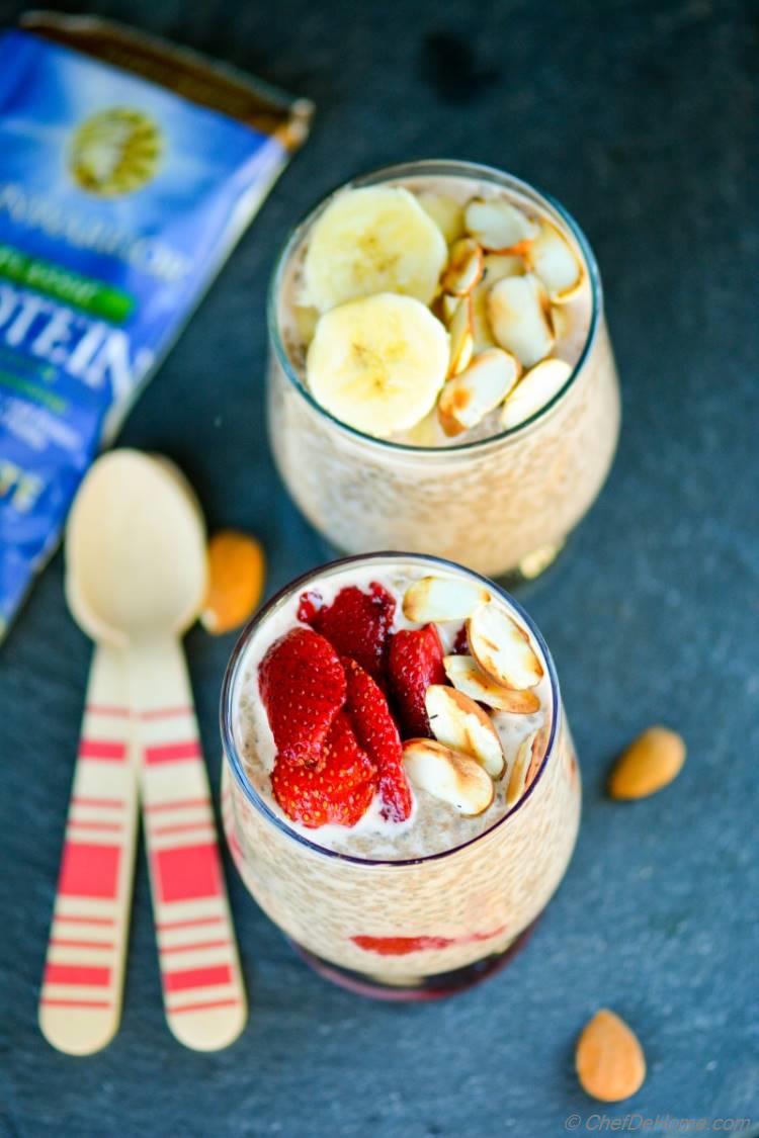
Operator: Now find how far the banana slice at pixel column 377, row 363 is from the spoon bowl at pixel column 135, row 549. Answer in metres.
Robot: 0.110
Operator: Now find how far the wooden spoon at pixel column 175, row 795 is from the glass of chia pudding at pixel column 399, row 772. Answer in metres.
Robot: 0.111
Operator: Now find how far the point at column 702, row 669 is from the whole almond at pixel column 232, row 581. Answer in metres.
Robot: 0.121
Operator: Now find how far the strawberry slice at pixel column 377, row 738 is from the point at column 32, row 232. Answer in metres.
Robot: 0.223
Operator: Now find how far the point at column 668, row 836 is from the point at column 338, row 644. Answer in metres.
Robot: 0.120
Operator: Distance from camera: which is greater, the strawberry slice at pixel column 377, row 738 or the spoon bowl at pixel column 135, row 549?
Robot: spoon bowl
